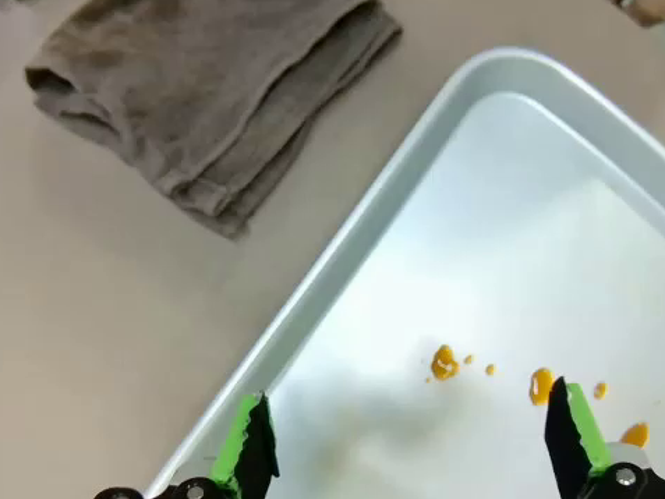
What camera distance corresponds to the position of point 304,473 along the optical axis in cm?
23.1

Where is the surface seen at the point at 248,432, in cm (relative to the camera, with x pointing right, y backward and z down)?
(-1.9, -11.4, 4.3)

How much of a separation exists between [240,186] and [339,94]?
0.254 feet

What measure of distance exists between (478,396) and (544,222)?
0.098 metres

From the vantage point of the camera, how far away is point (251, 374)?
0.221 m

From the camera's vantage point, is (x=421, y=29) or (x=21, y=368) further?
(x=421, y=29)

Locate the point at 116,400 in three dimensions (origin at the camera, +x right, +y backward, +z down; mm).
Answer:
(-109, -235, 77)

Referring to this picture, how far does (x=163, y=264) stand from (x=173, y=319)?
0.094 ft

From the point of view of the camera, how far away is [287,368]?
0.240 meters

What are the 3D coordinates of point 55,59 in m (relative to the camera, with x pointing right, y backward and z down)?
(-0.145, -0.228, -0.101)

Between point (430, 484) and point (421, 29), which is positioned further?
point (421, 29)

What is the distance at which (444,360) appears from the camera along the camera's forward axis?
24.3cm

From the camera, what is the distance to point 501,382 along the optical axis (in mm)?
242

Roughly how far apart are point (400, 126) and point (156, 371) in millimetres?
179

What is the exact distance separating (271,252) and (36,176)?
0.144 metres

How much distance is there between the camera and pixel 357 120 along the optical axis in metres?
0.263

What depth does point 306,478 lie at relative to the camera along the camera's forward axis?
231 millimetres

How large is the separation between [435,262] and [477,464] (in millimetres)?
105

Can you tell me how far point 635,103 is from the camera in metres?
0.273

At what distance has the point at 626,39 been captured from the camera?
0.921ft
